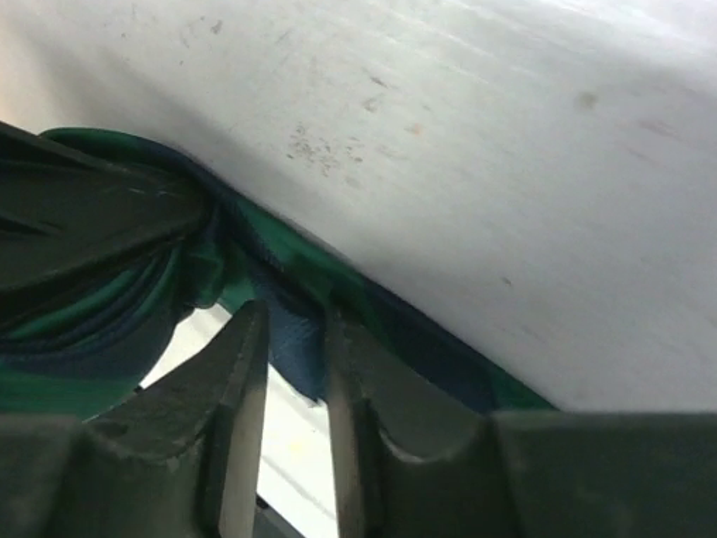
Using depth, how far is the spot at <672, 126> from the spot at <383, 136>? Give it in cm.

4.6 centimeters

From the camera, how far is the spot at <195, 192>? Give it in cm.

14.8 centimeters

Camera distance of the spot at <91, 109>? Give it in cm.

16.9 centimeters

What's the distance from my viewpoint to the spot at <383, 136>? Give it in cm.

10.7 centimeters

